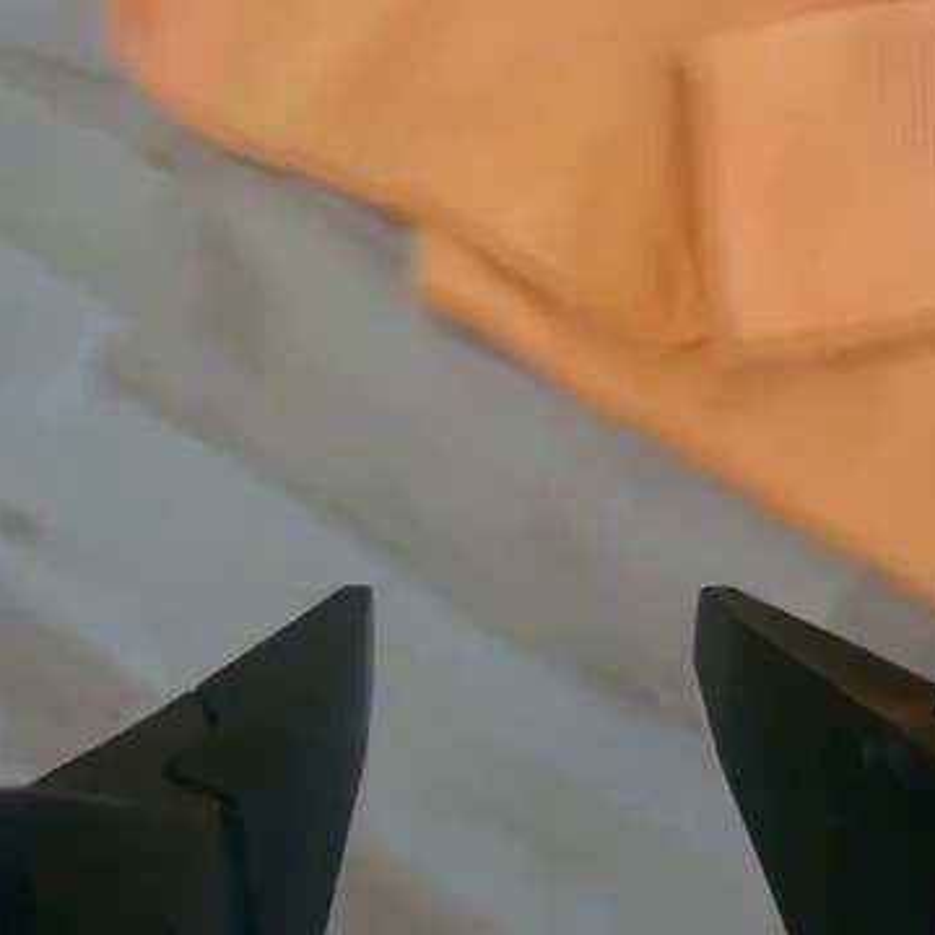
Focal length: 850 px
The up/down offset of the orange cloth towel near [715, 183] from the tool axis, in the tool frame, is 5.0 centimetres up.
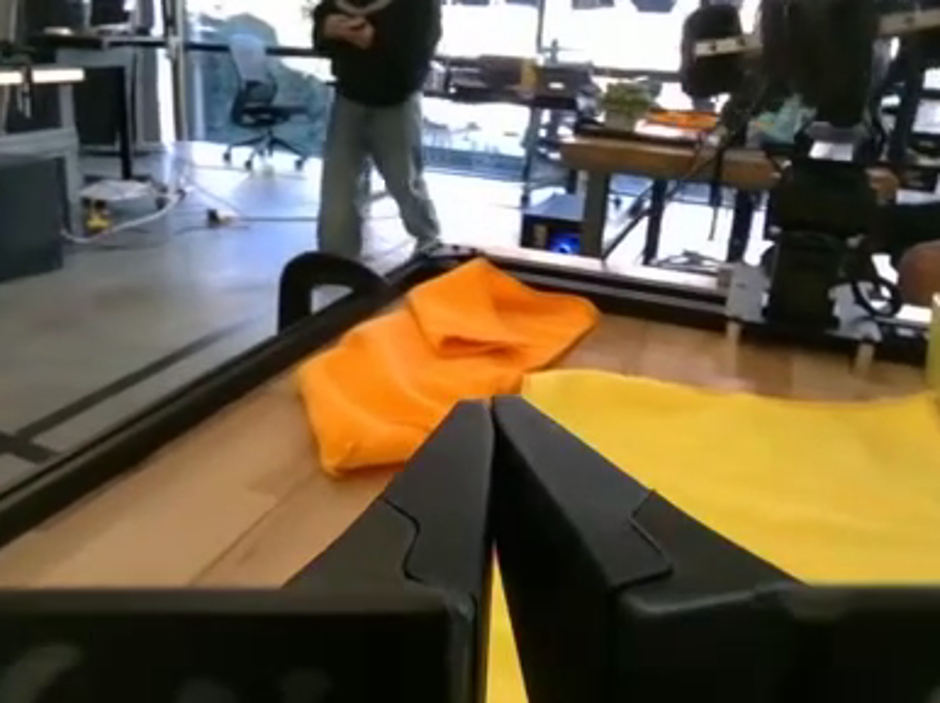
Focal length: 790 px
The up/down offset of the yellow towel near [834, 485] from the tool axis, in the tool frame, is 21.2 centimetres down.
